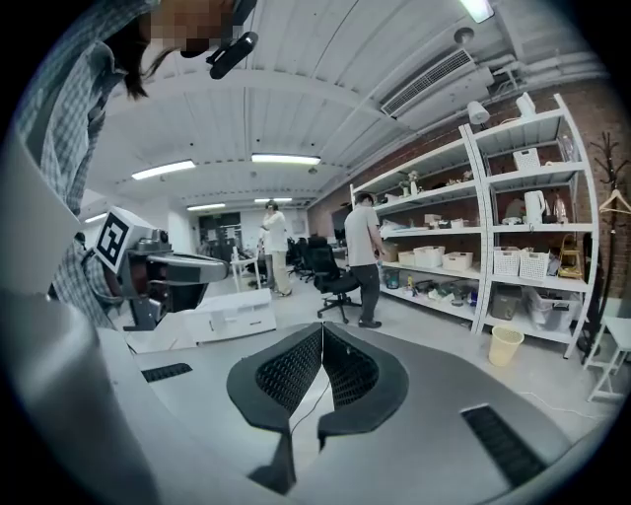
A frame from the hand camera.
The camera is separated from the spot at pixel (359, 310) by 7ft.
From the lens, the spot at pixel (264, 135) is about 7ft away.
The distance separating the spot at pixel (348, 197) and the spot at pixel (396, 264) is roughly 8ft.
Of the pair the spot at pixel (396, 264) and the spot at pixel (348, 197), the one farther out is the spot at pixel (348, 197).
